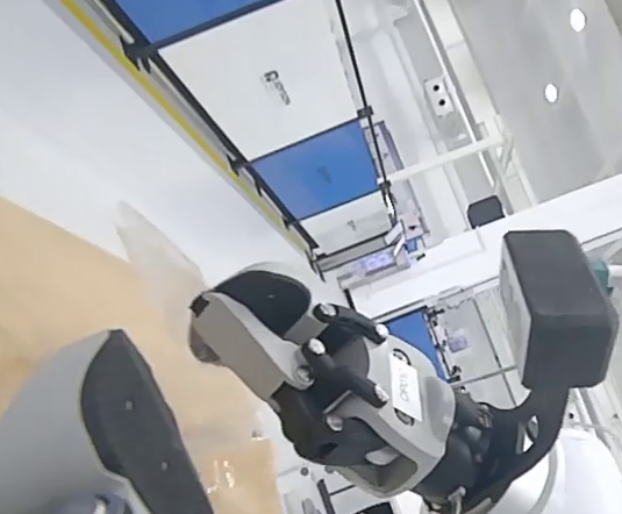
1. Compute the depth of point <586, 306> in camera coordinates. Use meters. Roughly is fine.
roughly 0.2 metres
2. Compute the depth of point <537, 134> in camera coordinates. Use meters. Roughly is fine.
roughly 6.6 metres
3. Compute the depth of point <386, 478> in camera coordinates. Use meters. Roughly is fine.
roughly 0.2 metres
4. Compute the depth of point <597, 54> in camera coordinates. Use meters. Roughly is fine.
roughly 5.6 metres
